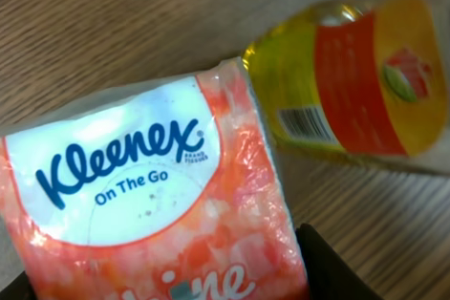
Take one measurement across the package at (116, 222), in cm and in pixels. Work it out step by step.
True size ~ 5.1 cm
Endpoints: (17, 251), (277, 177)
Size in the image = sqrt((277 - 17)**2 + (251 - 177)**2) = 270 px
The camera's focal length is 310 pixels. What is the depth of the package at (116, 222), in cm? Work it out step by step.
Distance = focal length * true size / size in the image = 310 * 5.1 / 270 = 5.9 cm
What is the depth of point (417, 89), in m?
0.071
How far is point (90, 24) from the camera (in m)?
0.158
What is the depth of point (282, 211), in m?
0.062
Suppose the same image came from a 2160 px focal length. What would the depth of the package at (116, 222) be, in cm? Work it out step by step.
Distance = focal length * true size / size in the image = 2160 * 5.1 / 270 = 40.8 cm
